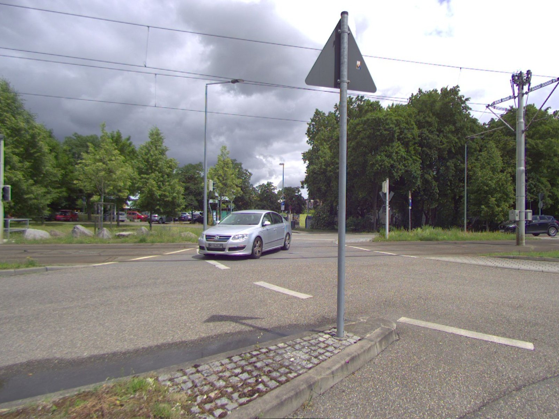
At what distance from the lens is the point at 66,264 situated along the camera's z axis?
8.28m

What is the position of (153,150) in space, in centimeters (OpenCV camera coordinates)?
(-1012, -456, 2837)

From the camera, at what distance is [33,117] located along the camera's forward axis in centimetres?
2390

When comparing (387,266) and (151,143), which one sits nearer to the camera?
(387,266)

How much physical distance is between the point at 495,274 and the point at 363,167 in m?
28.1

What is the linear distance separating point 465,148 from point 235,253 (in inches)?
1400

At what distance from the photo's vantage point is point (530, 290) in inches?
244

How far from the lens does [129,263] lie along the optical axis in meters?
8.70

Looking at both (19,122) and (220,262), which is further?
(19,122)

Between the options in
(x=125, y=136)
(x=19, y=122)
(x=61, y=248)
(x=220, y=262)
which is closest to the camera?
(x=220, y=262)

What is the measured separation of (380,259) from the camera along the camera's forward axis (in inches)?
379

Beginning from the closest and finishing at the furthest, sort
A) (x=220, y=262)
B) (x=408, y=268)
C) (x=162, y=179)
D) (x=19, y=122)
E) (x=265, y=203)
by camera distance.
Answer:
(x=408, y=268) < (x=220, y=262) < (x=19, y=122) < (x=162, y=179) < (x=265, y=203)

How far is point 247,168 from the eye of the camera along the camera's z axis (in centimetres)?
5033

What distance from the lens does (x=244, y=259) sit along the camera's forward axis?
381 inches

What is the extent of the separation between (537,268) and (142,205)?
27538 mm

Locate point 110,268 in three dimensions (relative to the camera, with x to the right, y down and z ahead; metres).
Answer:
(-3.85, 1.30, 8.06)

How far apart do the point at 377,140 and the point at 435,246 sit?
20.9 meters

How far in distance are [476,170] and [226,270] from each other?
105ft

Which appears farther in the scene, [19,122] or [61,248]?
[19,122]

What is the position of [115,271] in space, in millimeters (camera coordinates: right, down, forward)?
(-3600, 1313, 7764)

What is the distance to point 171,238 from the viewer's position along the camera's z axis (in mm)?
15460

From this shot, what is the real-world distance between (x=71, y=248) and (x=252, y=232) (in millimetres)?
6527

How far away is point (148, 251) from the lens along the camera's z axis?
11.4 m
